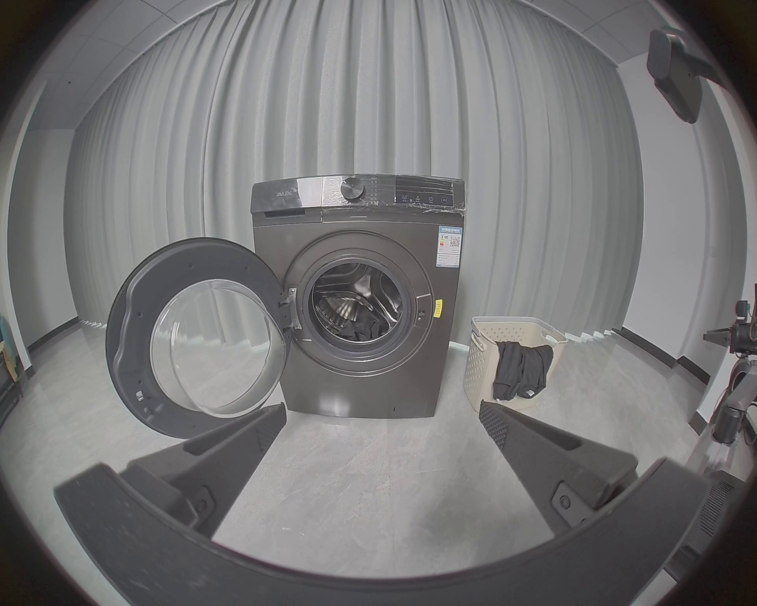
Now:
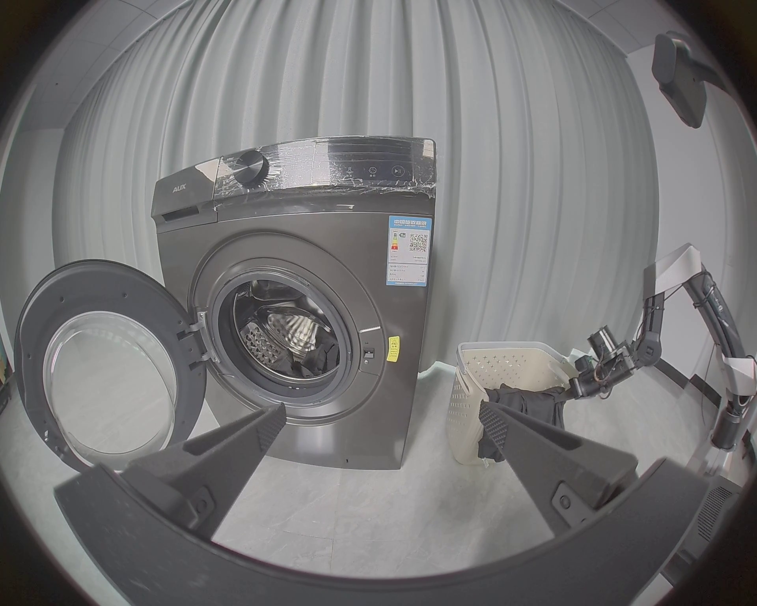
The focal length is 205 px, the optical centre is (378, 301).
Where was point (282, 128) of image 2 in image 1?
[324, 142]
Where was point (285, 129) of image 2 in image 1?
[328, 143]
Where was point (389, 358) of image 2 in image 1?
[435, 314]
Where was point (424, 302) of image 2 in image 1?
[457, 277]
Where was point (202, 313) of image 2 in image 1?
[294, 289]
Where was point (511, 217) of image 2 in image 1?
[509, 220]
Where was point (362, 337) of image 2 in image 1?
[418, 301]
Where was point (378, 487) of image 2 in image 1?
[418, 431]
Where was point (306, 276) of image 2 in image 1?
[384, 261]
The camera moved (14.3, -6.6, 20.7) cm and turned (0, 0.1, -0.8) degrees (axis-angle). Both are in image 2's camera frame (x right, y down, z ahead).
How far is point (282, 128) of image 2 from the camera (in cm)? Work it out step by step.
In image 1: (324, 142)
Lens distortion: too large to triangulate
Estimated depth ≈ 65.8 cm
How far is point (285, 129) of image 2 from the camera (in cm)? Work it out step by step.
In image 1: (328, 143)
Lens distortion: too large to triangulate
Estimated depth ≈ 65.1 cm
